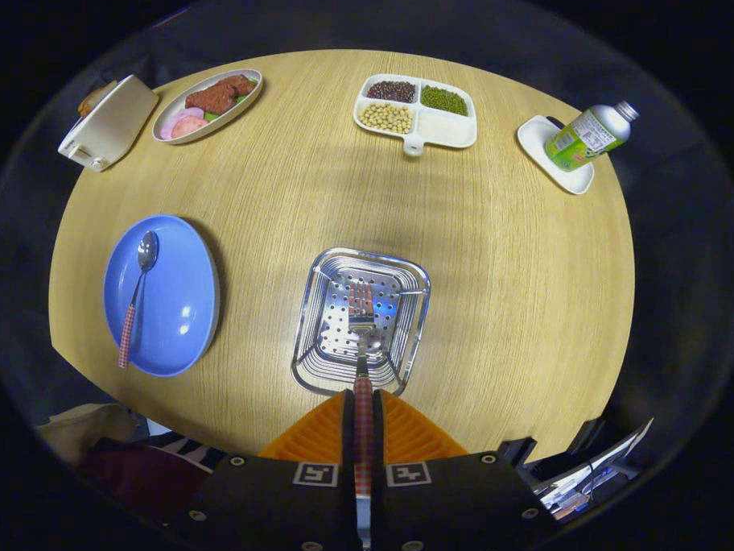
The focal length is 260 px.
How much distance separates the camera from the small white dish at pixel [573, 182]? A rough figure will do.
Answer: 26 cm
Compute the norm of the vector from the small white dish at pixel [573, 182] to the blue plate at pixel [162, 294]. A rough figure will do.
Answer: 55 cm
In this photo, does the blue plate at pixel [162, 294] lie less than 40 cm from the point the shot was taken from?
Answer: Yes
